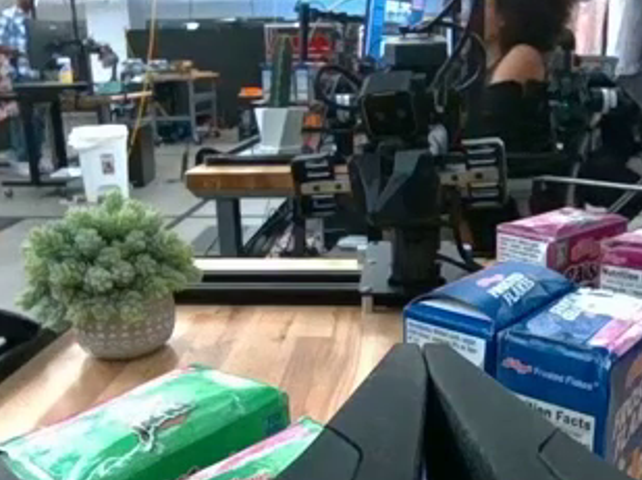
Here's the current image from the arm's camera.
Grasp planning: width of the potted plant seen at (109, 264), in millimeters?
140 mm.
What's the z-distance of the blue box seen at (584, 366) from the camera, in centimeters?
22.5 cm.
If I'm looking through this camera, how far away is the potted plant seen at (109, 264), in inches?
22.6 in.
